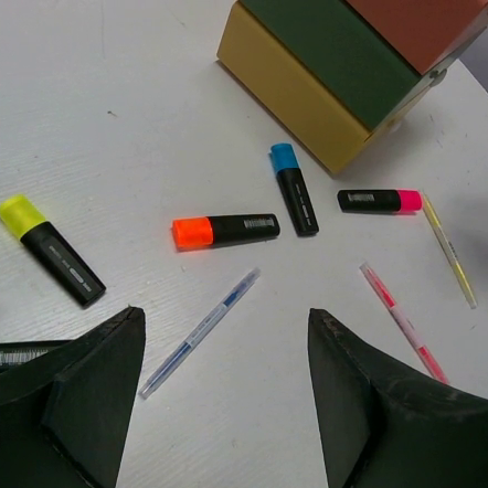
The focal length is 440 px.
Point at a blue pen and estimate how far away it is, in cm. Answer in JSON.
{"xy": [180, 353], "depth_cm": 35.3}
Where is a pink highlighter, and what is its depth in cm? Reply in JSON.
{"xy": [354, 201], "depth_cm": 47.5}
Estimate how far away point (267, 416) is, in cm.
36.0
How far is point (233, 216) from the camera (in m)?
0.410
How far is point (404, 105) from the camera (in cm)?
43.9
